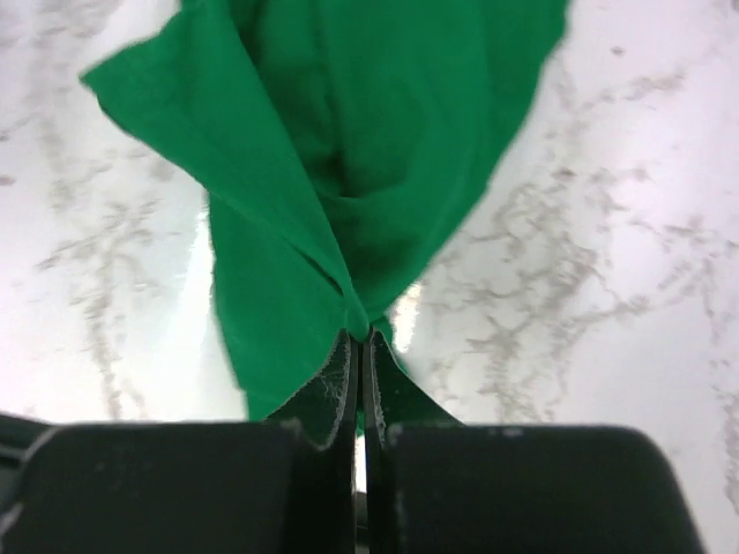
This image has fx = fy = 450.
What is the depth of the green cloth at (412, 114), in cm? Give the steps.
True span ≈ 23.2 cm
Edges: (210, 215), (555, 44)
Span in pixels = sqrt((555 - 210)^2 + (215 - 44)^2) = 385 px
Depth = focal length * true span / span in pixels = 450 * 23.2 / 385 = 27.1 cm
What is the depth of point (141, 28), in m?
0.261
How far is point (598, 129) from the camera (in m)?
0.279
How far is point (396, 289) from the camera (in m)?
0.267
